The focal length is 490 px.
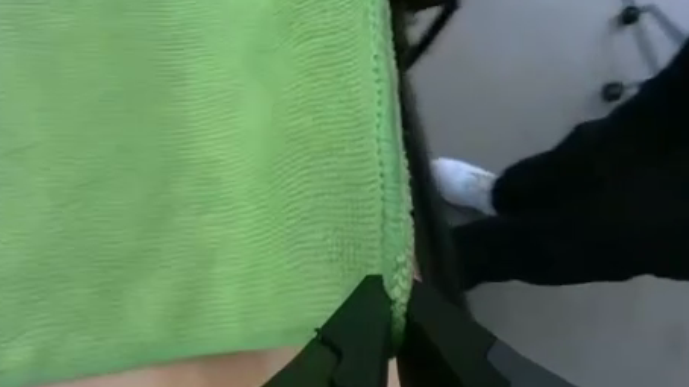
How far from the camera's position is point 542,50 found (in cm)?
156.2

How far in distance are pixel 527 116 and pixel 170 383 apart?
1.454 metres

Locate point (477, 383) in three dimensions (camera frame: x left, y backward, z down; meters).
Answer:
(-0.017, -0.060, 0.024)

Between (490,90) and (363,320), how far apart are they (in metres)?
1.438

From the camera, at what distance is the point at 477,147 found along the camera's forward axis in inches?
52.39

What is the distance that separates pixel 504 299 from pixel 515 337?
92mm

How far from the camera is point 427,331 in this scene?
0.076 metres

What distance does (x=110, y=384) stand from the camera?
0.459ft

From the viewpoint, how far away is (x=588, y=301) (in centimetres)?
128.0

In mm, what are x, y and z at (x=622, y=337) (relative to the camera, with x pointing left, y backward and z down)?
(-744, -1287, 385)

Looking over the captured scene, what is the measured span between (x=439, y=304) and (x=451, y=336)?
1.4 centimetres

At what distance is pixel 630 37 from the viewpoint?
69.38 inches

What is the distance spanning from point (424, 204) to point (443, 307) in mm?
114

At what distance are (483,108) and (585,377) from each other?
0.750 meters

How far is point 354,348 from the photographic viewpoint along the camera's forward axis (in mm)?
70

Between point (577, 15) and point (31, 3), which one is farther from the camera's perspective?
point (577, 15)

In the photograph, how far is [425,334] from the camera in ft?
0.248

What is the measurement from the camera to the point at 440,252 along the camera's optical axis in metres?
0.195

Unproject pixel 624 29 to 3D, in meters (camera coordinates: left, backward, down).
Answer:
(-1.003, -1.766, -0.587)
